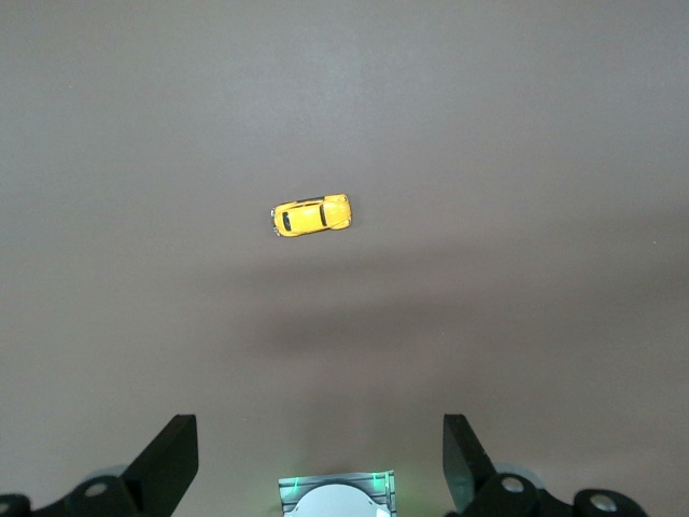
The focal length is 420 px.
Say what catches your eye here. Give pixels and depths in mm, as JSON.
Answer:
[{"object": "yellow beetle car", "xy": [311, 217], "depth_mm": 559}]

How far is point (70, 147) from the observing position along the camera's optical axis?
0.560m

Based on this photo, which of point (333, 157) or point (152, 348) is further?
point (152, 348)

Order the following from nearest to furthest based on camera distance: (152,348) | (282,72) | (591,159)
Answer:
1. (282,72)
2. (591,159)
3. (152,348)

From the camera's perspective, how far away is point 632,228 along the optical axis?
1.990ft

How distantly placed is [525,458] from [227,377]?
1.694ft

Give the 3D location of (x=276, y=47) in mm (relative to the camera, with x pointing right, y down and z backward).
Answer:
(-92, -277, -534)

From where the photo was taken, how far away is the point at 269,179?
1.897 ft

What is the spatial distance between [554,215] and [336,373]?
1.318ft

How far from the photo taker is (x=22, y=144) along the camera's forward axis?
0.558 meters

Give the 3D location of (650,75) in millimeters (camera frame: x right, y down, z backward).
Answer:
(405, -251, -554)

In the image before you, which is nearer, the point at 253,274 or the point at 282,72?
the point at 282,72

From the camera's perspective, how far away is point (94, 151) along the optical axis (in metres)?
0.562

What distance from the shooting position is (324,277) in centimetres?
61.5

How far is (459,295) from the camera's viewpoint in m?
0.626

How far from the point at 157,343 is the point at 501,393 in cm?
54.6

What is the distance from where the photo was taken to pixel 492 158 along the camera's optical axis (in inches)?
22.71

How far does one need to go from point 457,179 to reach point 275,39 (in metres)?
0.303
